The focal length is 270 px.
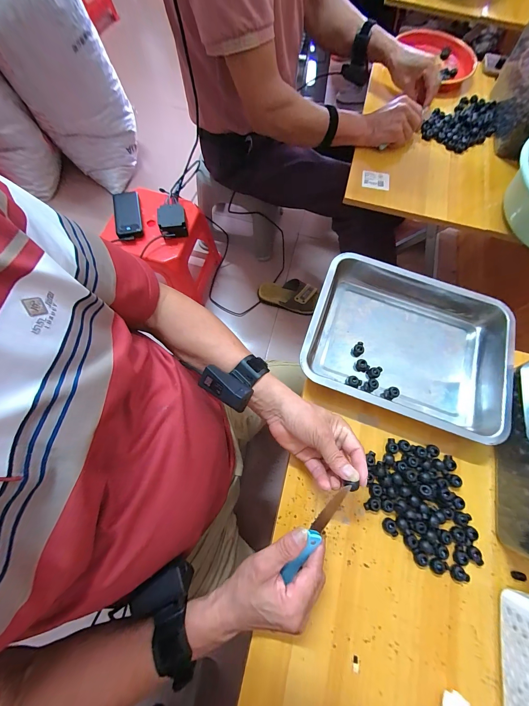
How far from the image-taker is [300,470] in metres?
0.39

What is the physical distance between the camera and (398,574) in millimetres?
356

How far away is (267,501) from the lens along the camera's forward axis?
80.1 centimetres

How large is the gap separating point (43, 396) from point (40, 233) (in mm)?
149

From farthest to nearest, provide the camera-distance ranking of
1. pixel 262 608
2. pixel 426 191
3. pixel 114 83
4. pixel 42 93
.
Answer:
pixel 114 83 > pixel 42 93 > pixel 426 191 > pixel 262 608

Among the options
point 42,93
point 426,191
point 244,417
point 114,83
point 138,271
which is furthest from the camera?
point 114,83

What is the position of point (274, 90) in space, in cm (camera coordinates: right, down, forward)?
(1.9, -49.2, 50.0)

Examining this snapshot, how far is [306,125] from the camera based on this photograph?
0.54m

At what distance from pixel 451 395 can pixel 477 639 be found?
0.31 meters

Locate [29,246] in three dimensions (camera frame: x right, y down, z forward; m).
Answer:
(-0.188, -0.085, 0.213)

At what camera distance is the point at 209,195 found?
0.91 metres

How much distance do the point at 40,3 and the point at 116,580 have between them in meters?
1.36

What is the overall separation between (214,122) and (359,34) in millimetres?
392

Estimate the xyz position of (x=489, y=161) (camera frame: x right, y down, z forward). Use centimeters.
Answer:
(52.4, -44.4, 62.1)

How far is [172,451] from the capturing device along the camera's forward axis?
1.010 feet

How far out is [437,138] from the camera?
2.089 feet

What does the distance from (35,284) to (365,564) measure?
487 millimetres

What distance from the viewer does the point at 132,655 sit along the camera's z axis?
280 mm

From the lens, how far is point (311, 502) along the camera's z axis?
0.38 metres

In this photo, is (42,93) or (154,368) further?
(42,93)

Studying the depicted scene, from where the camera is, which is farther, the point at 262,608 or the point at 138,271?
the point at 138,271

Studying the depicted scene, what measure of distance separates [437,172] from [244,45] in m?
0.47

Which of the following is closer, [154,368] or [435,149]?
[154,368]
